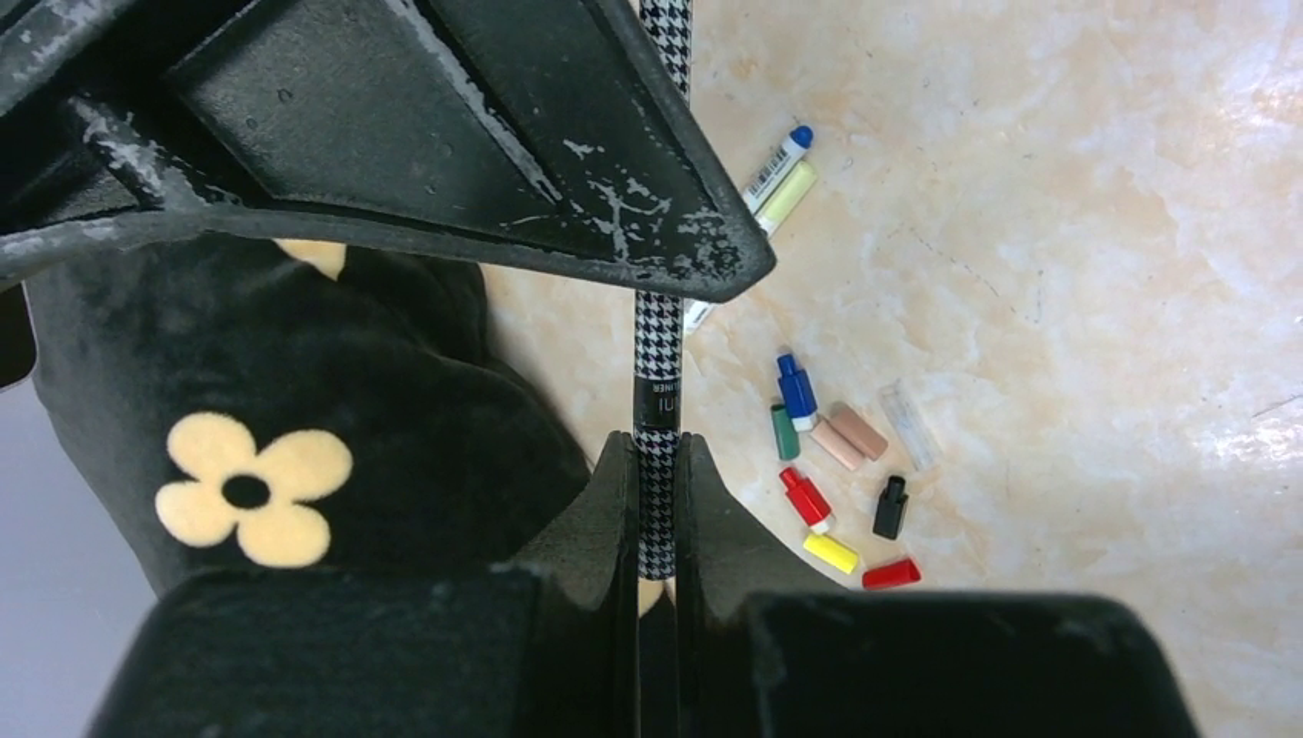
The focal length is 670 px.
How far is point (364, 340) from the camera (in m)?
0.392
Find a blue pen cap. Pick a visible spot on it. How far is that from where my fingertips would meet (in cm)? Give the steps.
Where the fingertips would meet: at (662, 455), depth ≈ 14.9 cm
Blue pen cap: at (793, 380), depth ≈ 35.3 cm
Ahead = object depth - fingertip depth = 35.3 - 14.9 = 20.4 cm
Right of the fingertips ≈ 7.0 cm
Down from the fingertips ≈ -1.3 cm
Total distance = √(ahead² + right² + down²) = √(20.4² + 7.0² + (-1.3)²) = 21.6 cm
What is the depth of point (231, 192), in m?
0.087
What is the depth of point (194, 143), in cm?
8.6
